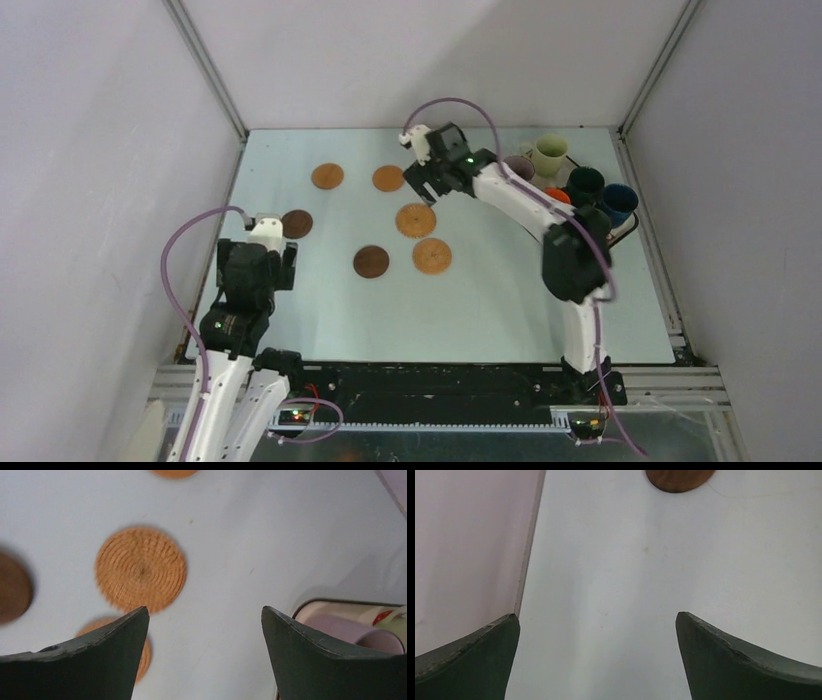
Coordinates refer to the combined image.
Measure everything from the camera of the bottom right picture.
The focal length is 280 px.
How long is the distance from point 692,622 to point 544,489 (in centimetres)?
35.3

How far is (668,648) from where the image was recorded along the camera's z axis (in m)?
0.31

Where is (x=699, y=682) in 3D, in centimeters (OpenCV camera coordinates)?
(3.4, 4.1, 11.8)

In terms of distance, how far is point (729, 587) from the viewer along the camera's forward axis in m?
0.30

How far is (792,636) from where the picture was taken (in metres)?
0.28

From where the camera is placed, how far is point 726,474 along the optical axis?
322mm

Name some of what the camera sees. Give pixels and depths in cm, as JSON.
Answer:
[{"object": "bare table", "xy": [614, 591], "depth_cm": 34.2}]

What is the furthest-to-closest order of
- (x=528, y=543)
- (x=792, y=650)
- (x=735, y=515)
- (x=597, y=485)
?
(x=528, y=543) > (x=597, y=485) > (x=735, y=515) > (x=792, y=650)

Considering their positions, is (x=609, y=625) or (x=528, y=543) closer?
(x=609, y=625)

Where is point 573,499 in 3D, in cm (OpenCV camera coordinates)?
(-6.4, -12.1, 38.5)

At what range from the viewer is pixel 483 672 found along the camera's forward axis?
0.10 metres

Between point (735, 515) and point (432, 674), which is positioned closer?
point (432, 674)

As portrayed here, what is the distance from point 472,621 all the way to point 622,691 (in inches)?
8.86

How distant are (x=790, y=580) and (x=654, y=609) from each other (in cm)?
13.9

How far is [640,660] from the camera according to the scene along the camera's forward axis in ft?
1.04

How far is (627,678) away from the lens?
32.0 cm

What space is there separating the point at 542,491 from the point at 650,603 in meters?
0.24

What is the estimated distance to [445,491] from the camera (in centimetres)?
31.3
